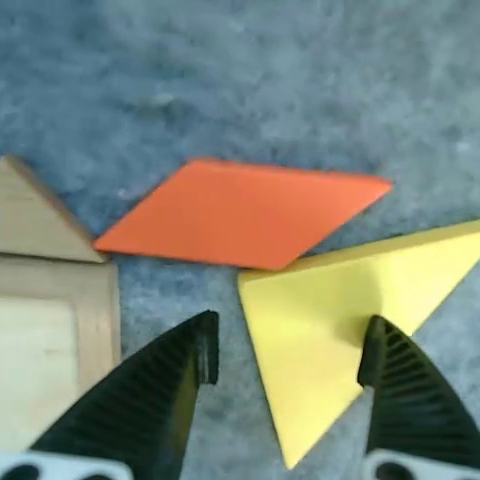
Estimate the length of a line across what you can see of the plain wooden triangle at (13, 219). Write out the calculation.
Real span ≈ 2.3 cm
Opposite edges: (10, 253), (20, 161)
Span in the image = √((20 - 10)² + (253 - 161)²) = 93 px
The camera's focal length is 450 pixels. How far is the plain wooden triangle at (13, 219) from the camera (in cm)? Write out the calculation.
Depth = focal length · real span / span in the image = 450 · 2.3 / 93 = 11.1 cm
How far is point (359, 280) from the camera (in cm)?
11.4
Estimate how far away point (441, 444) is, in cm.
7.8
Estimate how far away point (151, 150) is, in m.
0.107
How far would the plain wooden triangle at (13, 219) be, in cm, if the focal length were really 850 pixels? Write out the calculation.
Depth = focal length · real span / span in the image = 850 · 2.3 / 93 = 21.0 cm
